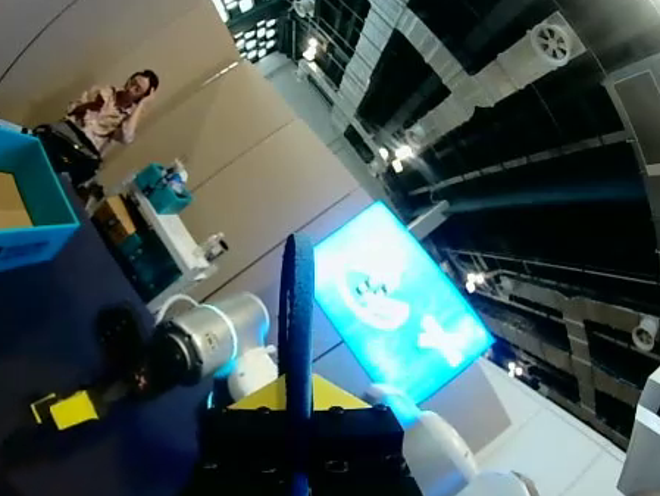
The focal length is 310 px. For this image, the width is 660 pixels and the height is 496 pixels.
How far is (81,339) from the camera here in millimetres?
517

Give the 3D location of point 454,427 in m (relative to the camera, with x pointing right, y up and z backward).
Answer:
(1.056, -1.451, -2.101)

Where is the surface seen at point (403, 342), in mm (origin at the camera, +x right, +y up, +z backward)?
(387, -485, -1536)

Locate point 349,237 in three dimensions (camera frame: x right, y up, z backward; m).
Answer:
(0.108, 0.058, -1.759)

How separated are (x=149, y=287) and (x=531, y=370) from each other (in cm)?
717.0

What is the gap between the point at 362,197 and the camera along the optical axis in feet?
7.274

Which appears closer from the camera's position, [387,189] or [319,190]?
[319,190]

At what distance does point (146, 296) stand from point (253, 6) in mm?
5815

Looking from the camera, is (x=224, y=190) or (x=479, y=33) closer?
(x=224, y=190)

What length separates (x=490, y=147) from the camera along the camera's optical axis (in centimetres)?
417.2

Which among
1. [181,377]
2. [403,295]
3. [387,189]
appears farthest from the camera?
[387,189]

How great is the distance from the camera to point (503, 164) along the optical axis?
411.1 cm

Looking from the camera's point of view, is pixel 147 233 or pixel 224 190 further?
pixel 224 190

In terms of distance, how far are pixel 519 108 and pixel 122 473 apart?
4613mm

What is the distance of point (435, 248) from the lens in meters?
7.091

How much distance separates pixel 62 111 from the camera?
1.478 metres

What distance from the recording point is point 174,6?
4.923ft

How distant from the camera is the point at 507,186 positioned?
431.8 centimetres

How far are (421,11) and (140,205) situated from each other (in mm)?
3975

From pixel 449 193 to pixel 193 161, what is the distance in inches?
193.75

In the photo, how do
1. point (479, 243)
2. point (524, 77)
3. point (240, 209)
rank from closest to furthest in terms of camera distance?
point (240, 209) → point (524, 77) → point (479, 243)

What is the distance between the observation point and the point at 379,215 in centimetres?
174.7

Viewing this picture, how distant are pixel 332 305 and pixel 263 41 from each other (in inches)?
258.16
